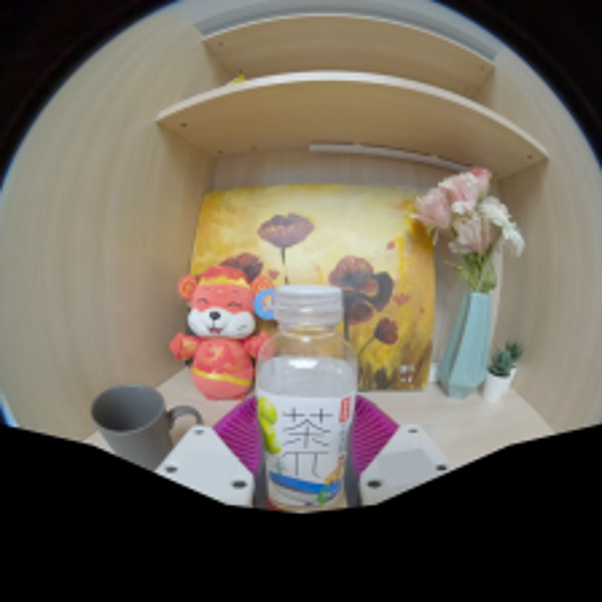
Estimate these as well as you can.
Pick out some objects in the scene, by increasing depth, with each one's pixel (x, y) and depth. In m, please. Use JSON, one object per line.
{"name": "gray mug", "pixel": [135, 423], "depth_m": 0.187}
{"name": "pink flower", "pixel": [479, 173], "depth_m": 0.247}
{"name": "pink flower", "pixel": [460, 192], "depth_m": 0.266}
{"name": "pink flower", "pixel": [477, 235], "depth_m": 0.298}
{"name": "pink flower", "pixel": [434, 205], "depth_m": 0.306}
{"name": "light blue vase", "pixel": [463, 364], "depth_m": 0.331}
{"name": "red plush toy", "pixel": [221, 318], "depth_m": 0.338}
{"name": "yellow flower painting", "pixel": [366, 243], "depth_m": 0.416}

